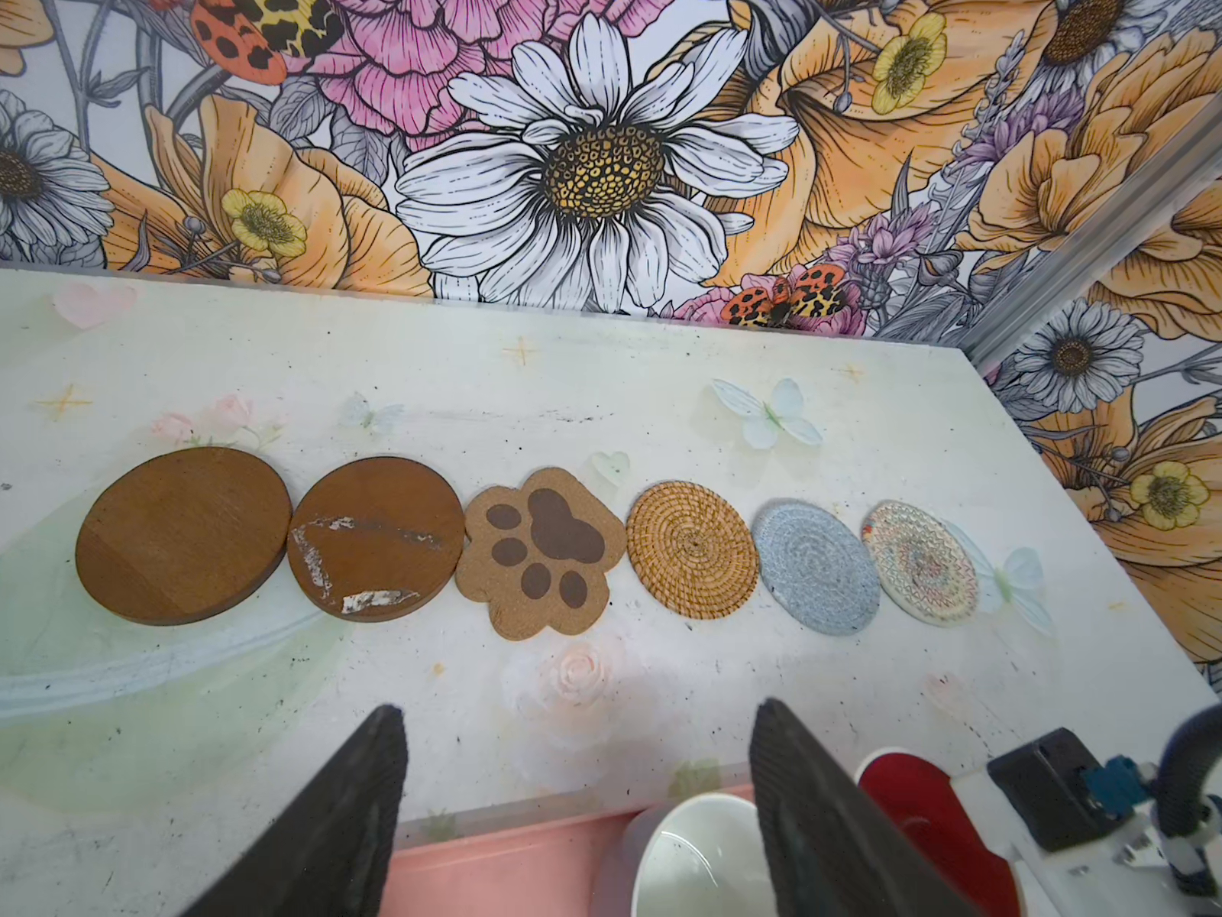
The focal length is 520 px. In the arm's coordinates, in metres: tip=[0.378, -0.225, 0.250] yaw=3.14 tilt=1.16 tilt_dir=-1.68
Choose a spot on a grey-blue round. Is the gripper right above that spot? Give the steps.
Grey-blue round: pixel (816, 565)
Where the gripper would land: (472, 837)
Gap right in the picture ≈ 0.254 m
Gap up in the picture ≈ 0.166 m
Picture right, in the arm's axes = (cos(yaw), sin(yaw)) = (cos(3.14), sin(3.14)) = (-1.000, 0.002)
Picture up, in the arm's axes = (-sin(yaw), cos(yaw)) = (-0.002, -1.000)
Move = gap right * picture right + gap up * picture up = 0.254 * (-1.000, 0.002) + 0.166 * (-0.002, -1.000) = (-0.254, -0.165) m
Goal = tip + move = (0.378, -0.225) + (-0.254, -0.165) = (0.124, -0.390) m
Distance to move = sqrt((-0.254)^2 + (-0.165)^2) = 0.303 m
Lined up (within 0.02 m)? 0.303 >= 0.02, so no
